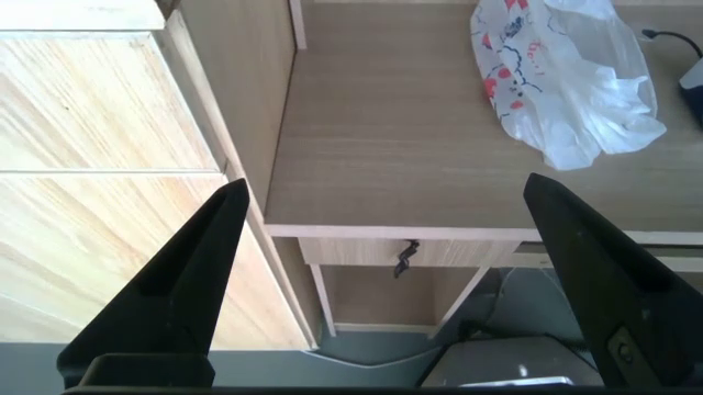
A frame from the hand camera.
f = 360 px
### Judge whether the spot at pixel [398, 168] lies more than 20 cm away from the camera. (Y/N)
Y

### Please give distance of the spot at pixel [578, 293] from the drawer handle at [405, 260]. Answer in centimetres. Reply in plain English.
The real-world distance between the spot at pixel [578, 293] and the drawer handle at [405, 260] is approximately 35.2 cm.

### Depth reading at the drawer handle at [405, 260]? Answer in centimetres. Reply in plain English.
The range from the camera to the drawer handle at [405, 260] is 44.9 cm.

